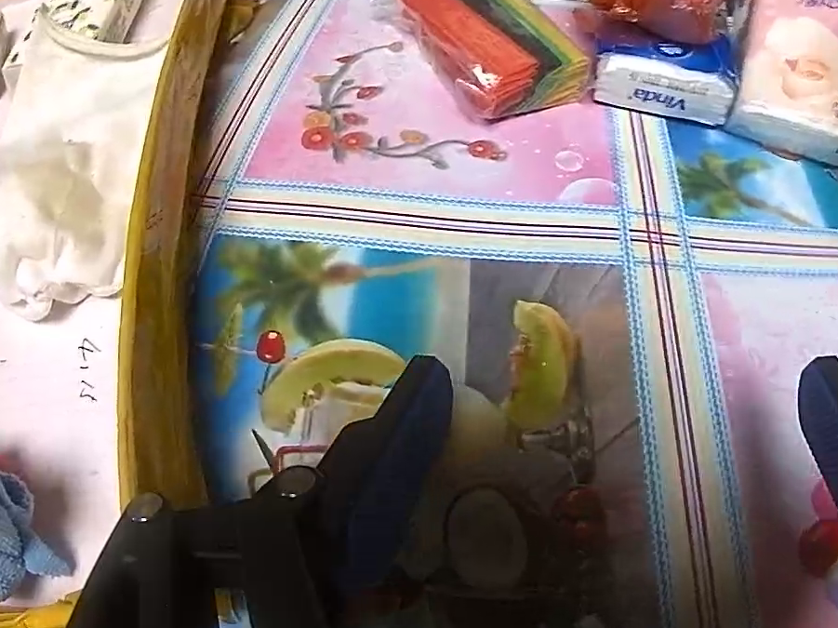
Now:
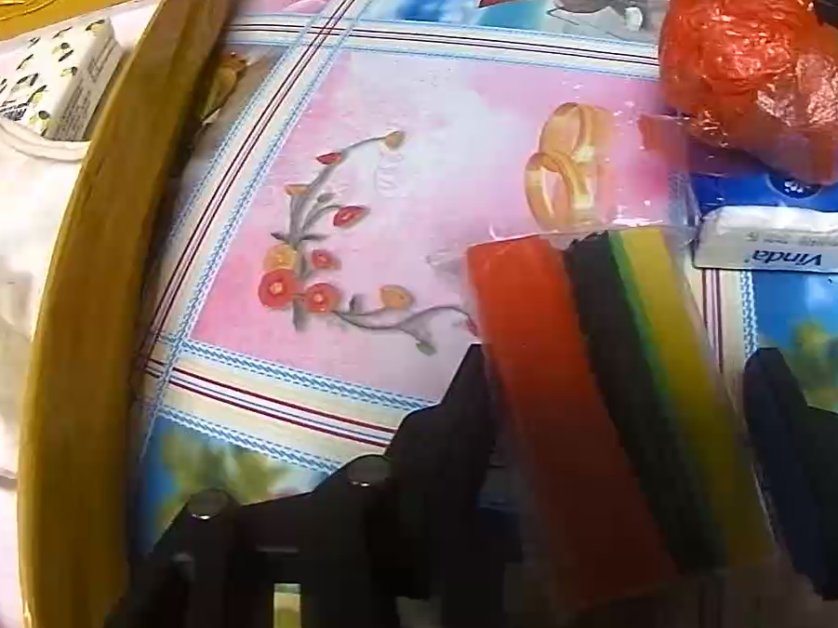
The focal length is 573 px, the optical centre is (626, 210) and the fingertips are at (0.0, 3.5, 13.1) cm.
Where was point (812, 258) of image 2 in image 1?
[679, 100]
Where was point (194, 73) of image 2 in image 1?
[224, 3]
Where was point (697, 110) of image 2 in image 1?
[613, 1]
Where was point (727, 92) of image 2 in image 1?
out of view
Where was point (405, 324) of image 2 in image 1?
[422, 152]
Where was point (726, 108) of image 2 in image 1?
out of view
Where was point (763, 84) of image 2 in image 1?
out of view
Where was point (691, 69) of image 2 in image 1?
out of view
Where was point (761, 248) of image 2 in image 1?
[640, 86]
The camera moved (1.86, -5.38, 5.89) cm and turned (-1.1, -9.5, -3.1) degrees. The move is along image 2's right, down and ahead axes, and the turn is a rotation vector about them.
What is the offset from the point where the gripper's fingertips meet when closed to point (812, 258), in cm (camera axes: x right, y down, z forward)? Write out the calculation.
Match in image 1: (679, 100)
Lens distortion: small
Without the rotation = (679, 100) rotated by (1.1, 9.5, 3.1) degrees = (784, 91)
Disparity in y = 91 − 258 = -167 px
Pixels from centre = 91 − 210 = -119 px
Depth = (focal length × move down − pixels from centre × move ahead) / disparity = (573 × (-5.38) − (-119) × 5.89) / (-167) = (-3082.74 − (-700.91)) / (-167) = -2381.83 / (-167) = 14.3 cm
Right of the camera ≈ 4.8 cm
Down from the camera ≈ 1.2 cm
Offset = (right, down, depth) − fingertips = (4.8, 1.2, 14.3) − (0.0, 3.5, 13.1) = (4.8, -2.3, 1.2) cm
Would the fingertips close on that exact spot? no
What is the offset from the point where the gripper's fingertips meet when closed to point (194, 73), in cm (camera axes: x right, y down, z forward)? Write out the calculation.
Match in image 1: (224, 3)
Lens distortion: large, but it has little effect on this depth
Without the rotation = (224, 3) rotated by (1.1, 9.5, 3.1) degrees = (360, -7)
Disparity in x = 360 − 194 = 166 px
Pixels from centre = 360 − 626 = -266 px
Depth = (focal length × move right − pixels from centre × move ahead) / disparity = (573 × 1.86 − (-266) × 5.89) / 166 = (1065.78 − (-1566.74)) / 166 = 2632.52 / 166 = 15.9 cm
Right of the camera ≈ -15.6 cm
Down from the camera ≈ -5.0 cm
Offset = (right, down, depth) − fingertips = (-15.6, -5.0, 15.9) − (0.0, 3.5, 13.1) = (-15.6, -8.5, 2.8) cm
Would the fingertips close on that exact spot? no
